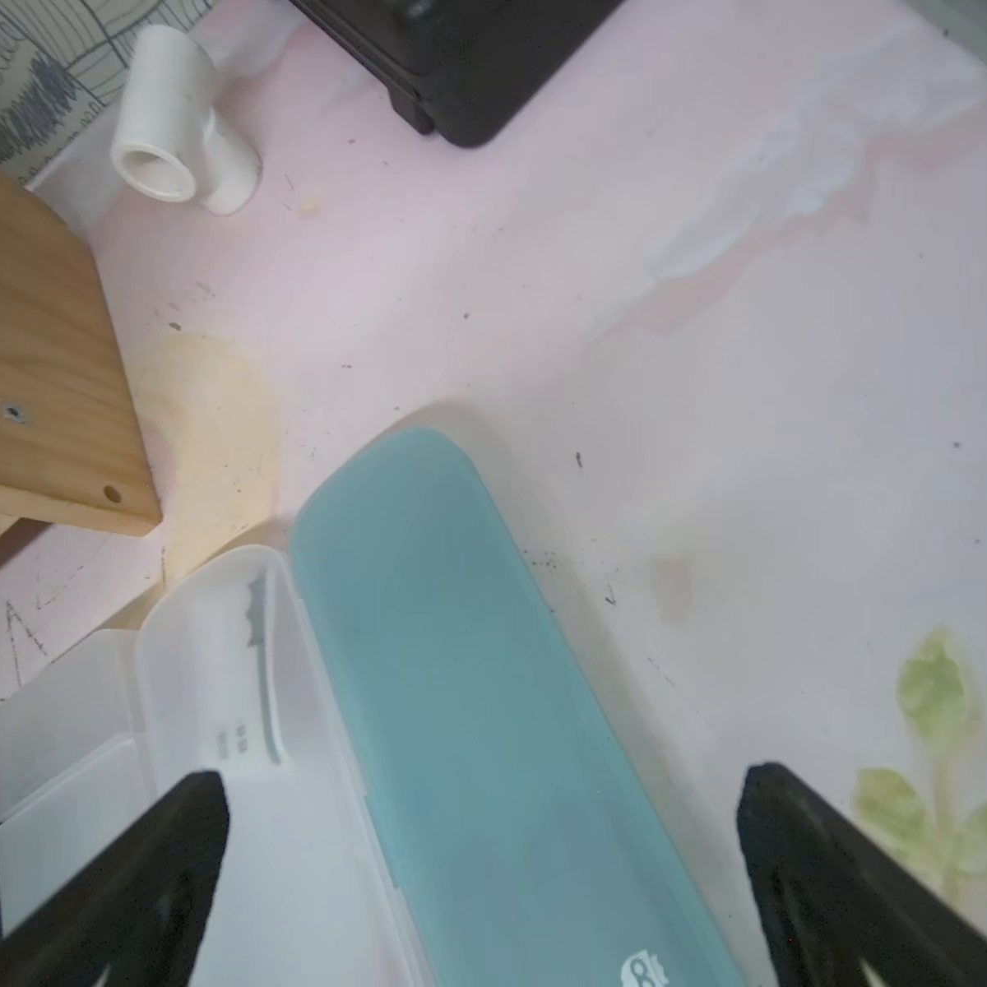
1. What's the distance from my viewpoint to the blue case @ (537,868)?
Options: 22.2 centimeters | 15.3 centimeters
15.3 centimeters
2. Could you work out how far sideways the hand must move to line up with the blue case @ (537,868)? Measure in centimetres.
right 1.6 centimeters
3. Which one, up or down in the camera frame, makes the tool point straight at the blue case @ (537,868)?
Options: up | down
down
